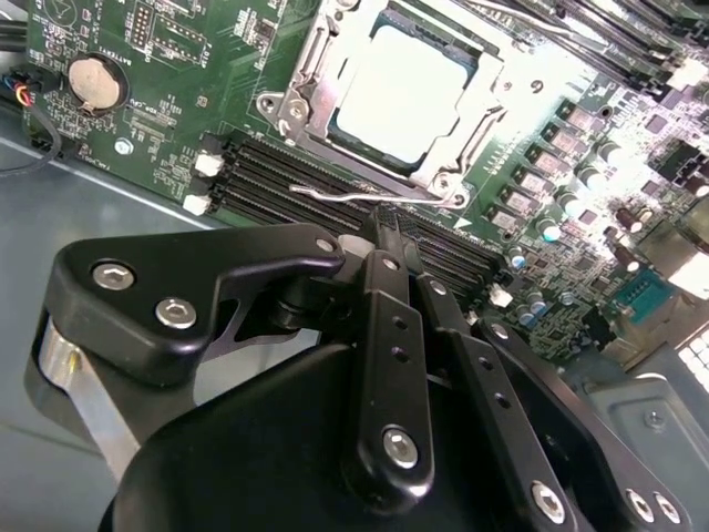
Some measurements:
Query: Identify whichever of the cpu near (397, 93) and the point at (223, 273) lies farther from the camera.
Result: cpu near (397, 93)
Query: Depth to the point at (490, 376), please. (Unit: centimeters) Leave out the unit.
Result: 8.9
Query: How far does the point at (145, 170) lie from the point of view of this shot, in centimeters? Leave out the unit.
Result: 20.2
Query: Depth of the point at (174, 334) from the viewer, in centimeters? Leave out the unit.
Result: 6.9
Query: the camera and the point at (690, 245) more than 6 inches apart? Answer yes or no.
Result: yes
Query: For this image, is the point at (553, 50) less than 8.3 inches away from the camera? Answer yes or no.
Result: yes
